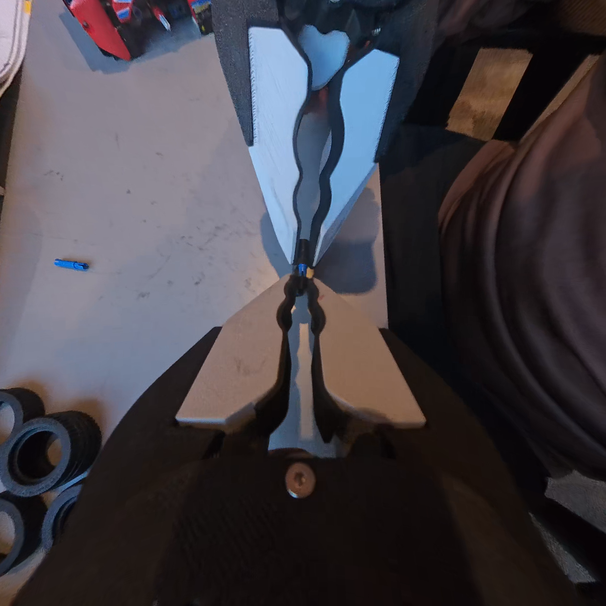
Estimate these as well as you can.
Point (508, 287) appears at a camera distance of 20.6cm.
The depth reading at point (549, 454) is 25.9cm.
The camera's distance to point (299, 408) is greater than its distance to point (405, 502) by 12.9cm.
